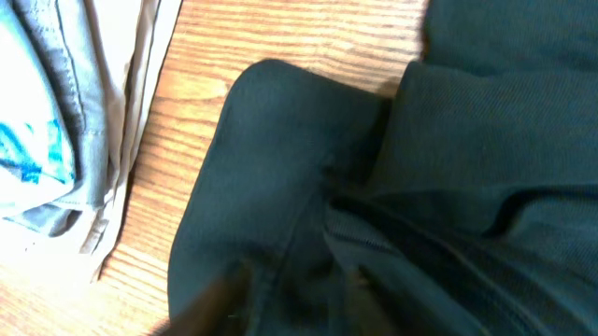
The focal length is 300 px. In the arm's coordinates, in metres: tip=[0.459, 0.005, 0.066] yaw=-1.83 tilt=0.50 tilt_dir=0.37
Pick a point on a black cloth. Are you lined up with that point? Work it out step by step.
Black cloth: pixel (349, 187)
Spot straight below the gripper: (337, 226)
Gap right in the image ≈ 0.006 m
Gap up in the image ≈ 0.021 m
Image right, in the arm's axes = (cos(yaw), sin(yaw)) = (cos(-1.83), sin(-1.83)) = (-0.256, -0.967)
Image up, in the arm's axes = (-sin(yaw), cos(yaw)) = (0.967, -0.256)
Move = gap right × image right + gap up × image up = 0.006 × (-0.256, -0.967) + 0.021 × (0.967, -0.256) = (0.019, -0.011) m
Target = tip + move = (0.459, 0.005) + (0.019, -0.011) = (0.478, -0.006) m
Length of the move = √(0.019² + (-0.011)²) = 0.022 m
Lined up (within 0.02 m)? 0.022 ≥ 0.02, so no
